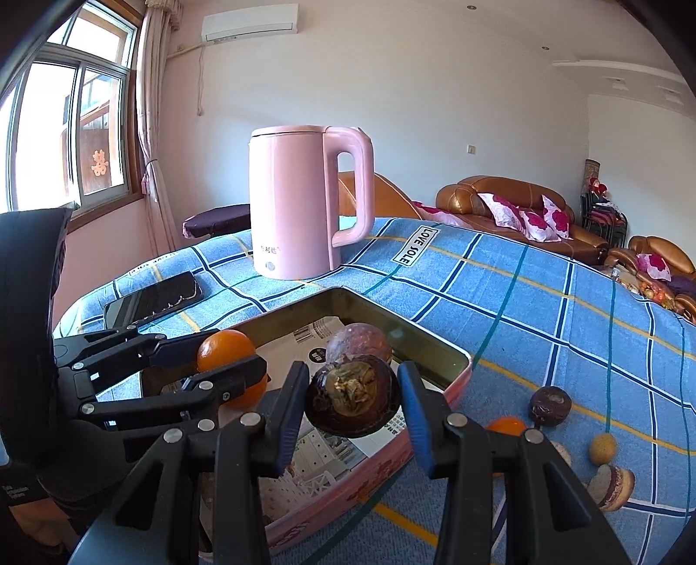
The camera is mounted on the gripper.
In the depth comparison of the spot at column 531, row 163 and the spot at column 322, row 377, the closer one is the spot at column 322, row 377.
Seen from the camera, the spot at column 461, row 231 lies at a depth of 38.9 cm.
The picture puts the spot at column 213, row 423 at a depth of 7.5 cm.
The 3D distance between the spot at column 322, row 377 and the spot at column 490, row 224 comes to 217.2 cm.
The estimated distance from the spot at column 416, row 229 to the spot at column 449, row 157 is 235.2 cm.
Comparing the spot at column 449, row 157 with the spot at column 416, row 229, the nearer to the camera is the spot at column 416, row 229.
In this image, the depth of the spot at column 490, row 224 is roughly 185.8 cm.
